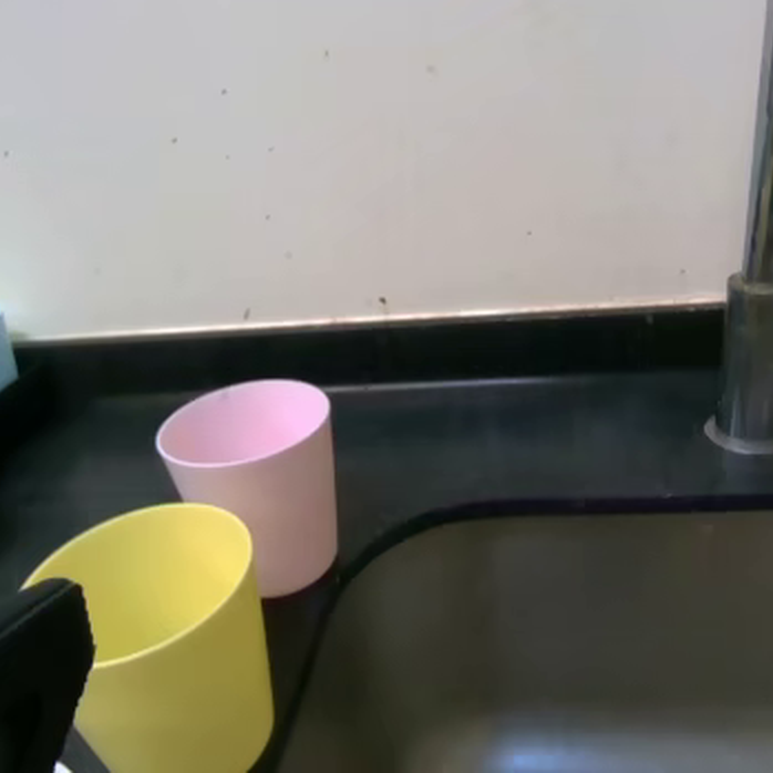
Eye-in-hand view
If the image were rotated a full 360 degrees, which side would the pink cup near (244, 439) be on, left or right?
left
If y increases upward from the bottom of the image, is the y of the yellow cup near (173, 705) minus the y of the pink cup near (244, 439) negative or positive?
negative
If they were matching objects, which would take up fewer pixels in this wrist-camera shot, the yellow cup near (173, 705) or the pink cup near (244, 439)?
the pink cup
